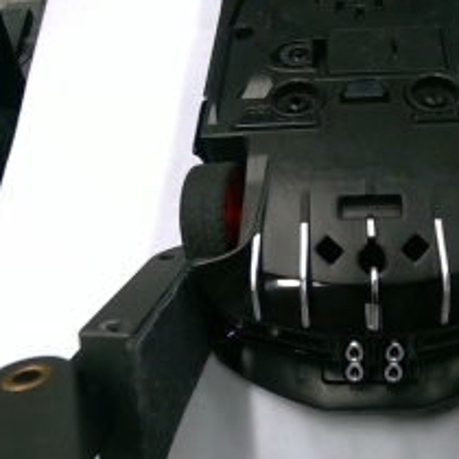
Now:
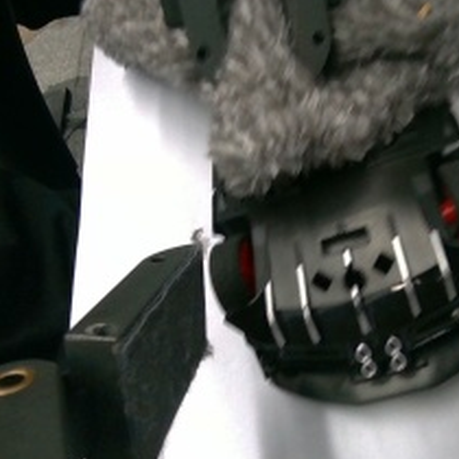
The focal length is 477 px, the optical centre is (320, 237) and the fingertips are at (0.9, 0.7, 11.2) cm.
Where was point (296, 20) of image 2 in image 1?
out of view
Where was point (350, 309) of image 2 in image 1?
[361, 295]
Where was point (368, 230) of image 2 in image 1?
[403, 201]
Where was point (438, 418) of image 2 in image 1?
[427, 443]
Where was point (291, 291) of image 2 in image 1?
[287, 253]
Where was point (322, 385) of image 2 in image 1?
[282, 376]
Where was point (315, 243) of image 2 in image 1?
[331, 199]
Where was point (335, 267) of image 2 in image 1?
[351, 237]
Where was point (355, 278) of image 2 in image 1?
[375, 258]
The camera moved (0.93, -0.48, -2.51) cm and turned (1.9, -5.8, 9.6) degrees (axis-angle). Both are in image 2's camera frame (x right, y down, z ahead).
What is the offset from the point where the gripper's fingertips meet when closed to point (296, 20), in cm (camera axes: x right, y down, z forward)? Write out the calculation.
Same point in image 1: out of view, so can't triangulate
Estimated depth ≈ 10.8 cm
Right of the camera = (x - centre x) * depth / focal length = (296 - 320) * 10.8 / 477 = -0.5 cm
Down from the camera = (y - centre y) * depth / focal length = (20 - 237) * 10.8 / 477 = -4.9 cm
From the fingertips = (right, down, depth) - fingertips = (-0.5, -4.9, 10.8) - (0.9, 0.7, 11.2) = (-1.4, -5.6, -0.4) cm
If I closed now, would that point be between the fingertips? no
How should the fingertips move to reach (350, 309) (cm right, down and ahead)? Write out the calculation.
Same point in image 1: (361, 295)
Lens distortion: small
With the camera's turn undone = (361, 295) rotated by (-1.9, 5.8, -9.6) degrees = (421, 300)
Shift in x = 421 - 350 = 71 px
Pixels from centre = 421 - 320 = 101 px
Depth = (focal length * move right - pixels from centre * move ahead) / shift = (477 * 0.93 - 101 * (-2.51)) / 71 = (443.61 - (-253.51)) / 71 = 697.12 / 71 = 9.8 cm
Right of the camera = (x - centre x) * depth / focal length = (350 - 320) * 9.8 / 477 = 0.6 cm
Down from the camera = (y - centre y) * depth / focal length = (309 - 237) * 9.8 / 477 = 1.5 cm
From the fingertips = (right, down, depth) - fingertips = (0.6, 1.5, 9.8) - (0.9, 0.7, 11.2) = (-0.3, 0.8, -1.4) cm
If I closed now, would that point be between the fingertips? yes
